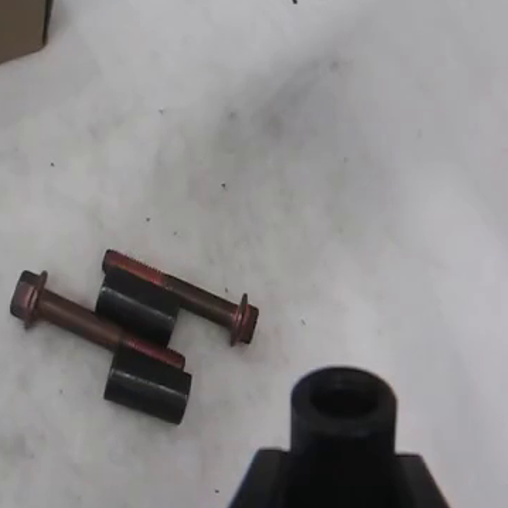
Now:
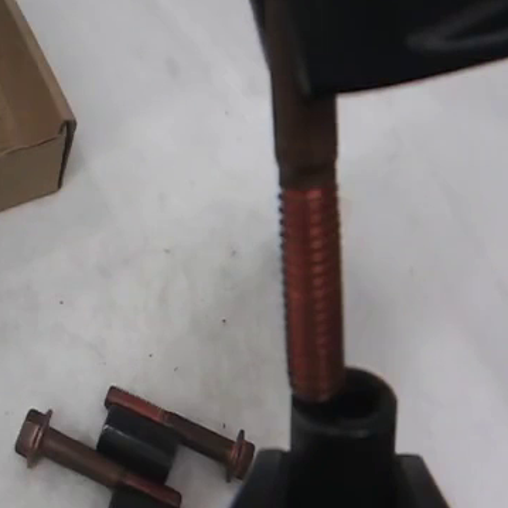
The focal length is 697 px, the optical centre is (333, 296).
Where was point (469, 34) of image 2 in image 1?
moved
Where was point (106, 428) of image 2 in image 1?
[104, 290]
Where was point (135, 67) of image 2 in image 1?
out of view
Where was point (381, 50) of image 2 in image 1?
moved
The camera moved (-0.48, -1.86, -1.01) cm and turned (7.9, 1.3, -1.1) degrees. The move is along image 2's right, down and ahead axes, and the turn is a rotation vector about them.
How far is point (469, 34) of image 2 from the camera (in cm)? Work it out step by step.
Same point in image 1: it moved, so can't triangulate
Depth: about 8.3 cm
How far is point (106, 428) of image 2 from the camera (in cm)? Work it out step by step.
Same point in image 1: (104, 290)
Lens distortion: small
Corrected for the turn = (104, 290) rotated by (-7.9, -1.3, 1.1) degrees = (84, 382)
Shift in y = 382 - 428 = -46 px
Pixels from centre = 382 - 296 = 86 px
Depth = (focal length * move down - pixels from centre * move ahead) / shift = (697 * (-1.86) - 86 * (-1.01)) / (-46) = (-1296.42 - (-86.86)) / (-46) = -1209.56 / (-46) = 26.3 cm
